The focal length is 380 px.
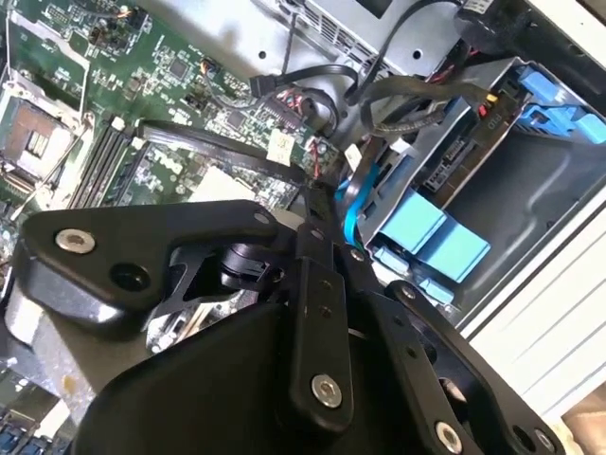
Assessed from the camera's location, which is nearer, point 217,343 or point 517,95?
point 217,343

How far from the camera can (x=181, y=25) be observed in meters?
0.29

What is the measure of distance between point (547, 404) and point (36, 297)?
1.679 feet

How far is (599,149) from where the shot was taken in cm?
18.5

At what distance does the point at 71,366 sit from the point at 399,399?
0.06 m

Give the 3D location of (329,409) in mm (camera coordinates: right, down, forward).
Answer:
(4, 30, 61)

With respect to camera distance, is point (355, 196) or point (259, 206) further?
point (355, 196)

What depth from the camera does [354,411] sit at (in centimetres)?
7.0

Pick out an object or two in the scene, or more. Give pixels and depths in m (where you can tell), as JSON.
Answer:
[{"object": "grey sheet-metal drive cage", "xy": [530, 181], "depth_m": 0.223}, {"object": "blue cable", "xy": [351, 221]}]

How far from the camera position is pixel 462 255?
0.19 meters

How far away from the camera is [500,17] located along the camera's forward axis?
0.17 metres

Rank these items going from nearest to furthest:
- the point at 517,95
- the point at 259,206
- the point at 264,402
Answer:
1. the point at 264,402
2. the point at 259,206
3. the point at 517,95

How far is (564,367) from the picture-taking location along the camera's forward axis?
1.307 ft

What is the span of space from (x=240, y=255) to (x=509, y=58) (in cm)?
15.2

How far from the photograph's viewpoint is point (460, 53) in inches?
8.39

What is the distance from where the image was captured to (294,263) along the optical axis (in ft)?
0.33

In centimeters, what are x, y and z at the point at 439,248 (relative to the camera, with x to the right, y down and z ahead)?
(7.2, 1.2, 19.5)

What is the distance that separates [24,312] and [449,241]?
179 millimetres
